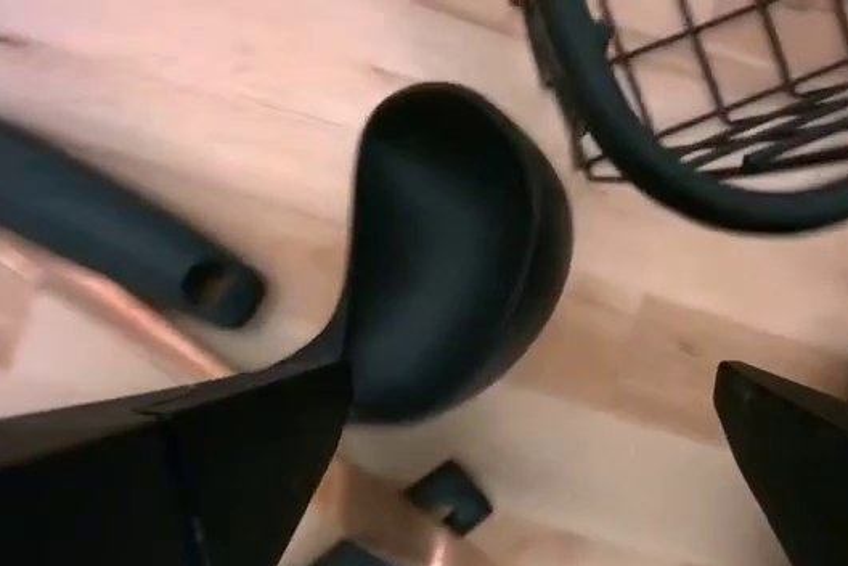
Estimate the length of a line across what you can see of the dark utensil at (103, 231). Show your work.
Real span ≈ 2.6 cm
Edges: (85, 266), (126, 188)
Span in pixels = sqrt((126 - 85)^2 + (266 - 188)^2) = 88 px
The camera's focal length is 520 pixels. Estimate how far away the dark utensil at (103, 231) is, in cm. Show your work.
Depth = focal length * real span / span in pixels = 520 * 2.6 / 88 = 15.4 cm
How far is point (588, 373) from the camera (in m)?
0.174
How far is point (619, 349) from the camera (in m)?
0.174
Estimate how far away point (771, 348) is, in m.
0.176
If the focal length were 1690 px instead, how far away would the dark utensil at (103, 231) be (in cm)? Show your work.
Depth = focal length * real span / span in pixels = 1690 * 2.6 / 88 = 49.9 cm
